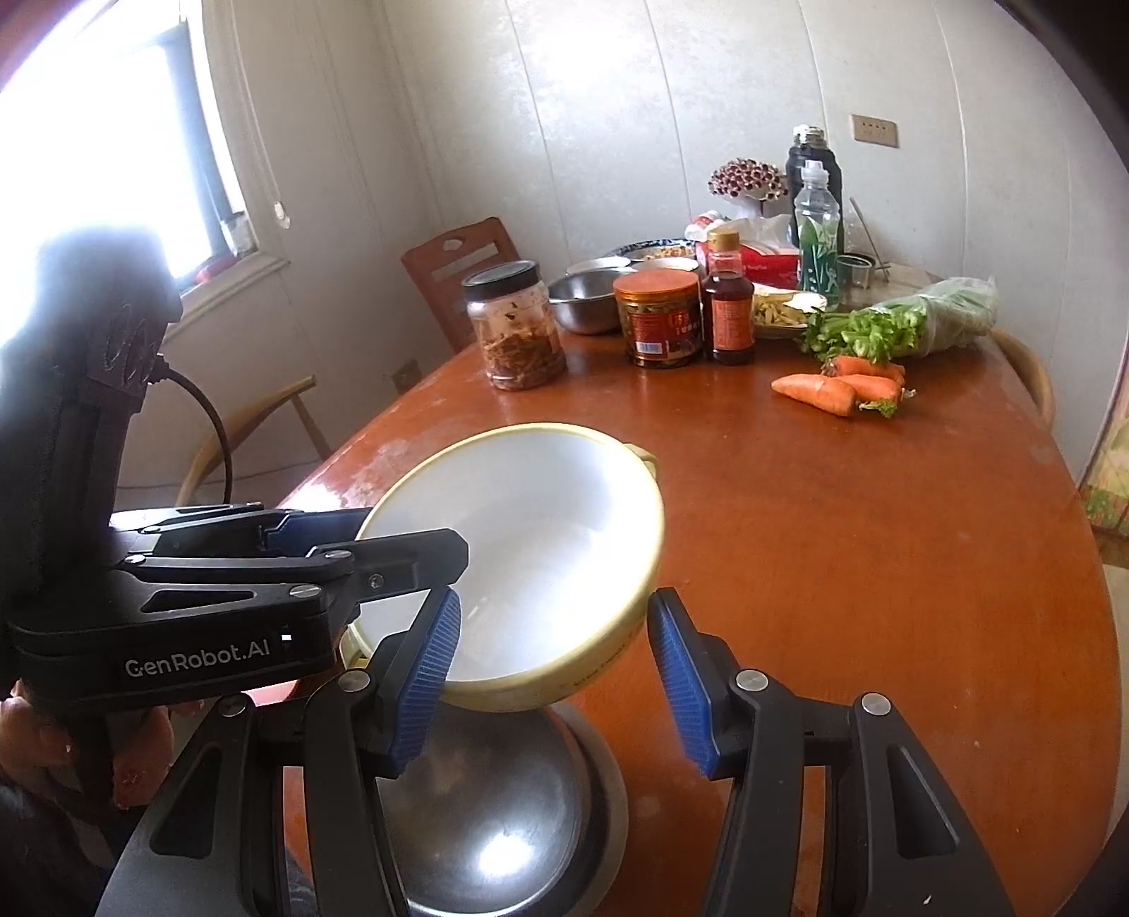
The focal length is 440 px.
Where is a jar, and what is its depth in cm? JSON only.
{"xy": [507, 298], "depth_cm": 43.6}
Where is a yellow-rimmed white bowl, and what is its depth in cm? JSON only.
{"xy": [554, 507], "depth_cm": 17.5}
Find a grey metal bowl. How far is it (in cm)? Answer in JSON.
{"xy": [582, 300], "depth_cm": 53.5}
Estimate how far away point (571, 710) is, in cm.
17.6
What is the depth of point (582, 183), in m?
1.046
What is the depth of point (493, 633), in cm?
15.0
